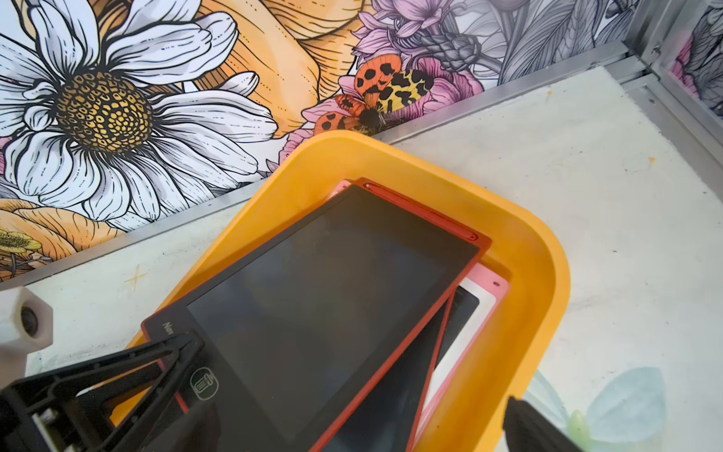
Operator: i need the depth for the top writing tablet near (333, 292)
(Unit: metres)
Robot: ~0.219 metres.
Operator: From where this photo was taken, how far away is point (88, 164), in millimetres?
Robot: ~365 millimetres.
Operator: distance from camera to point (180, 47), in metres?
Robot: ~0.286 metres.
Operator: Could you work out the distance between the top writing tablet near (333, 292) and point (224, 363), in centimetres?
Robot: ~8.0 centimetres.
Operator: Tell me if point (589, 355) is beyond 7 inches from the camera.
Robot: Yes.
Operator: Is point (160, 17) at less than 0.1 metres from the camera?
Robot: No.
